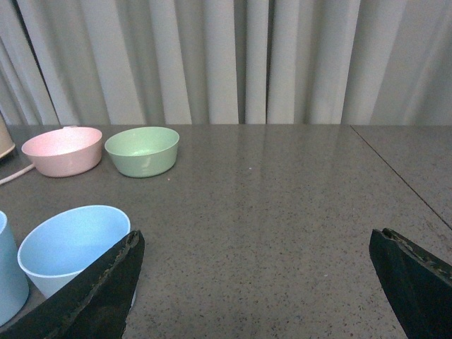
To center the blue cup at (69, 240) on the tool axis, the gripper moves 14cm to the left and 10cm down.
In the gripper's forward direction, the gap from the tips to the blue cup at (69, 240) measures 10cm.
